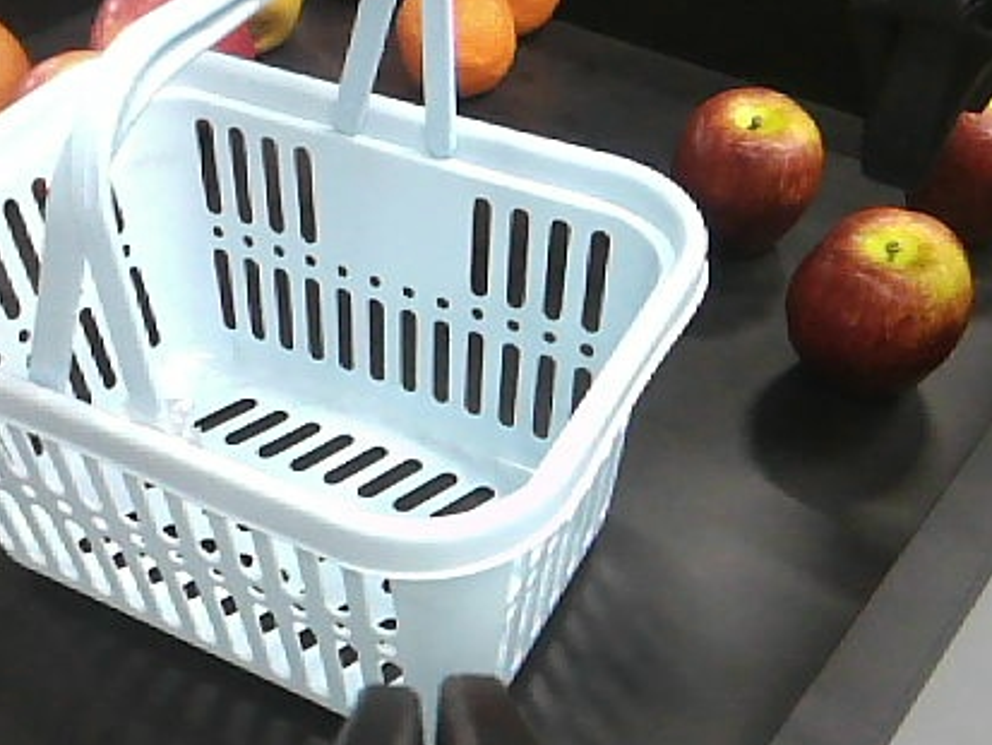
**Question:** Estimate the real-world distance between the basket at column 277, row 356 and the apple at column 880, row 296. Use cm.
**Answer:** 26.7

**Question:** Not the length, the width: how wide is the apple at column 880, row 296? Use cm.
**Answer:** 7.3

